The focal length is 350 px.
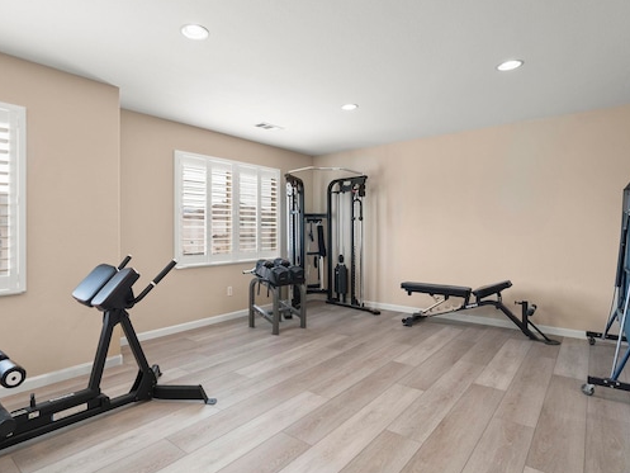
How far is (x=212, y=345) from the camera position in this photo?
3493mm

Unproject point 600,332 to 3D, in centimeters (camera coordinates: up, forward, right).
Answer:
(-100, 397, 295)

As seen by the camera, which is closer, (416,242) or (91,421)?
(91,421)

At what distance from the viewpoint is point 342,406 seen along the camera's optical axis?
2.38m

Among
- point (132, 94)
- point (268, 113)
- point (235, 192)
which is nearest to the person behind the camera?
point (132, 94)

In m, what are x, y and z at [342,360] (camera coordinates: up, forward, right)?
(-1.12, 3.21, 0.23)

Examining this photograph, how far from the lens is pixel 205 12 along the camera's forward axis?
1937mm

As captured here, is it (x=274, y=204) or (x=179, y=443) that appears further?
(x=274, y=204)

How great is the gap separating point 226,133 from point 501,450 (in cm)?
415

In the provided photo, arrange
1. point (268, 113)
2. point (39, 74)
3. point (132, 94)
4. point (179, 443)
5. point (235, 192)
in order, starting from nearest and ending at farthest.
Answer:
point (179, 443) < point (39, 74) < point (132, 94) < point (268, 113) < point (235, 192)

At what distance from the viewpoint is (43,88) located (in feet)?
8.01

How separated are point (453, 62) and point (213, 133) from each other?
2862 millimetres

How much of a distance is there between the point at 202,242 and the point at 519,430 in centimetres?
345

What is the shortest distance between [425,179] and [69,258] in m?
4.28

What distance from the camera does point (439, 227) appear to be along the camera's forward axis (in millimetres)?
4849

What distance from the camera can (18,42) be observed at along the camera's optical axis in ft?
6.95

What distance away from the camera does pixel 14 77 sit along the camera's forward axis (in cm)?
230

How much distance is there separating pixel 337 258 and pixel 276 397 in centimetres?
333

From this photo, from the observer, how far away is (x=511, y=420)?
2306mm

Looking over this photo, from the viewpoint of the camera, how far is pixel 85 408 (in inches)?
82.4

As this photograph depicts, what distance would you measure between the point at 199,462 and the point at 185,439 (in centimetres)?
24

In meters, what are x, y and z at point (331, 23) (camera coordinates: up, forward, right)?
(1.30, 2.13, 0.09)

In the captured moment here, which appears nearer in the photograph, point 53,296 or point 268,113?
point 53,296
